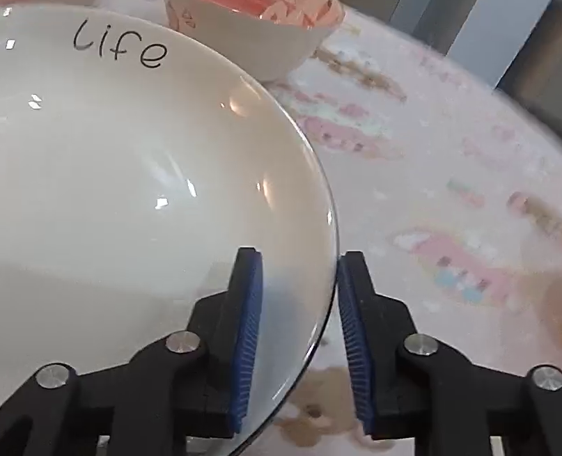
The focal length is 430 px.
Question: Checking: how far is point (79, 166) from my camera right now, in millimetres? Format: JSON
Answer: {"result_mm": 166}

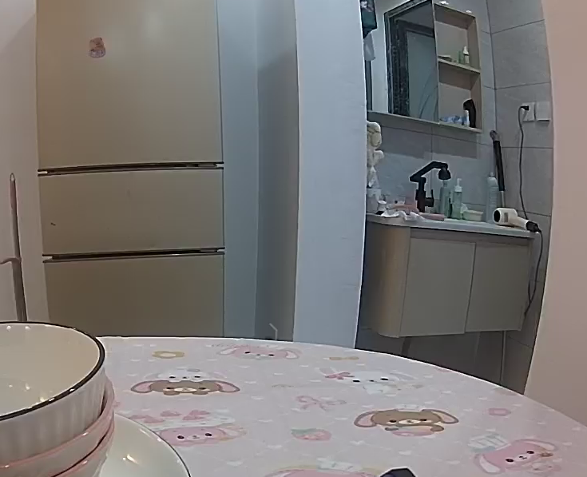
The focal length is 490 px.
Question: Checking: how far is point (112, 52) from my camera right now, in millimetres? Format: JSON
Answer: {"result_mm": 1239}

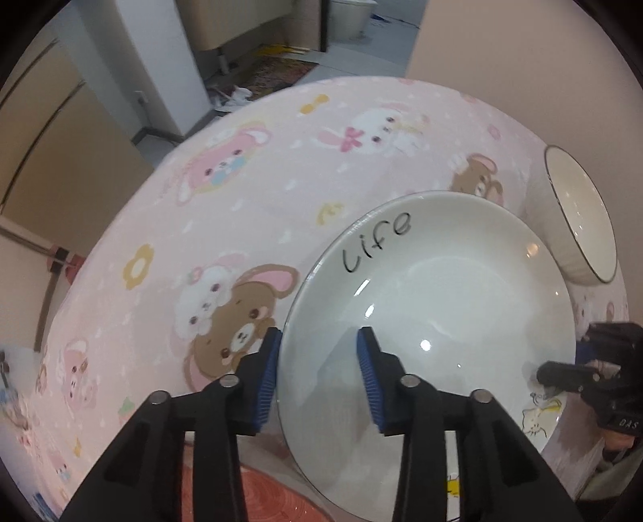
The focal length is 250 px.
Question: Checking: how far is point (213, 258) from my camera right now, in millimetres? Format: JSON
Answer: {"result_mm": 145}

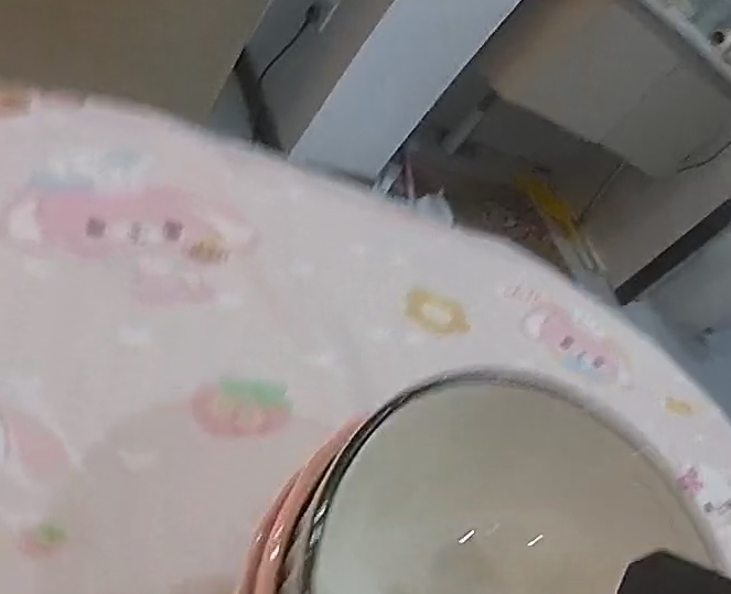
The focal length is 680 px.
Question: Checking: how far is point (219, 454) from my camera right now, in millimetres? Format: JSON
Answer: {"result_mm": 195}

